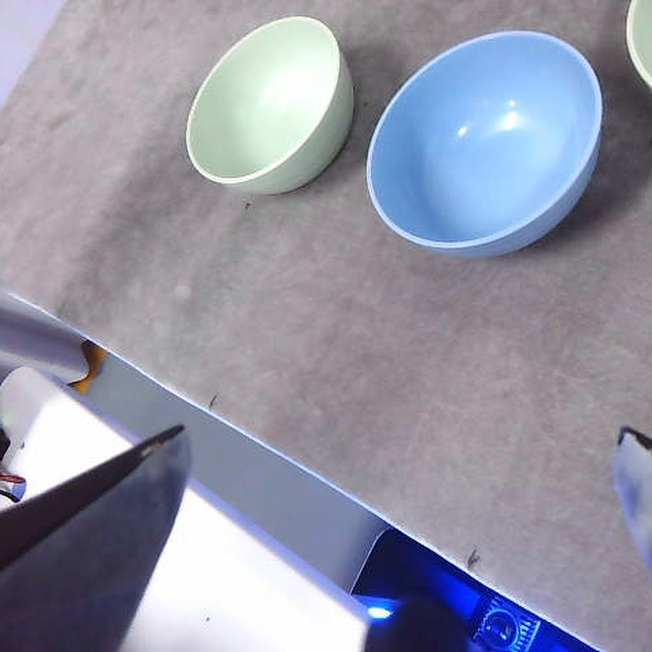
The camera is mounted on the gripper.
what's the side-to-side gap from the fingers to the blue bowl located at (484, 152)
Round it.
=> 2 in to the right
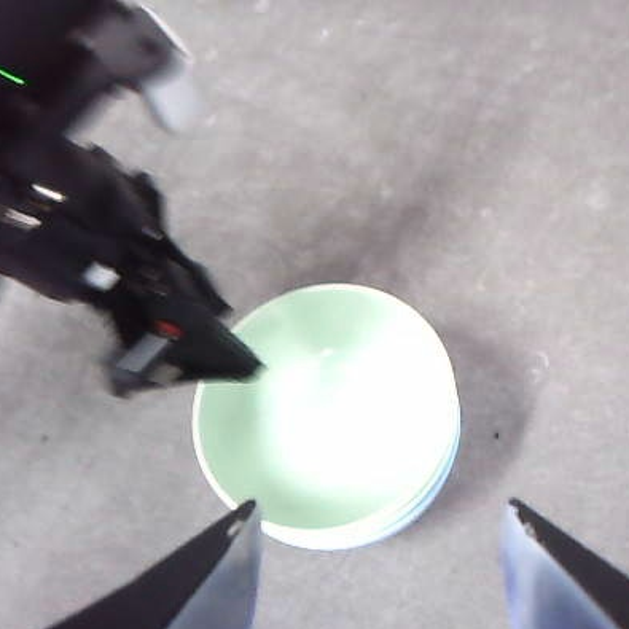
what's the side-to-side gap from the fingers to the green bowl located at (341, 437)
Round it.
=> 1 in to the left
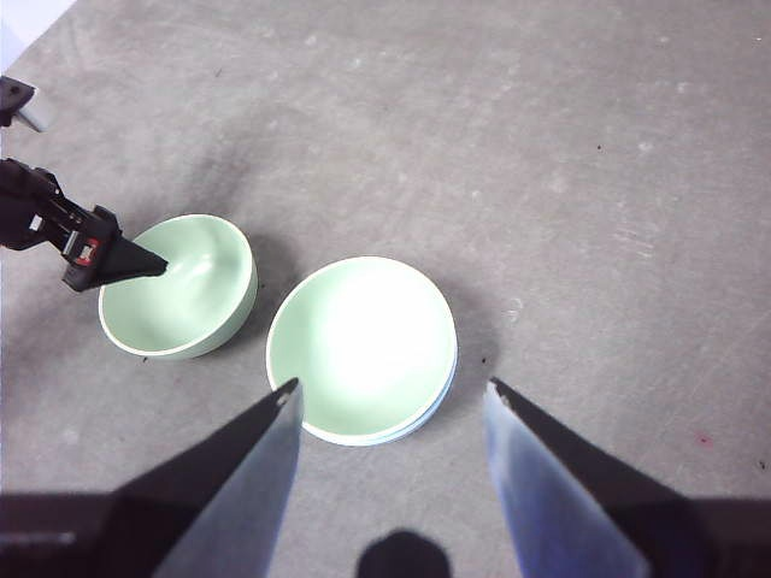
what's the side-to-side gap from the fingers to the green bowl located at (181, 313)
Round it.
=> 8 in to the left
